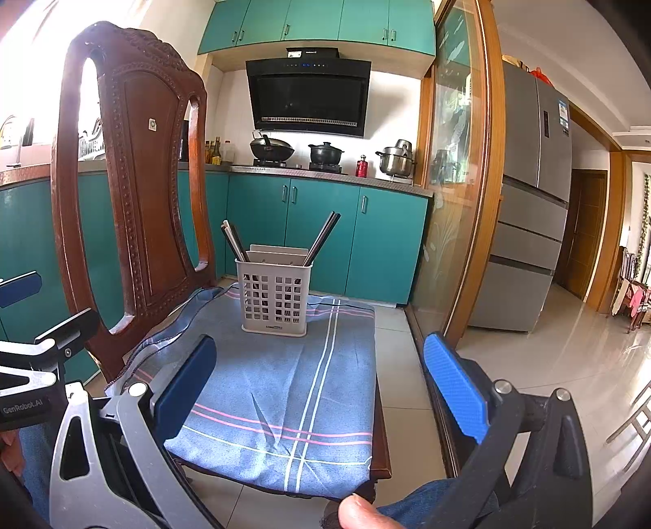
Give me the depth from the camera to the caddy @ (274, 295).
47.6 centimeters
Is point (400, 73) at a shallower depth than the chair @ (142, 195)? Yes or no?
no
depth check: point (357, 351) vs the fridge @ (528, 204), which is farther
the fridge @ (528, 204)
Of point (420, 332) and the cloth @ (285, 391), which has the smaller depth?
the cloth @ (285, 391)
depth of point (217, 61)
146.7 centimeters
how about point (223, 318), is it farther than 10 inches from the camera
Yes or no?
yes
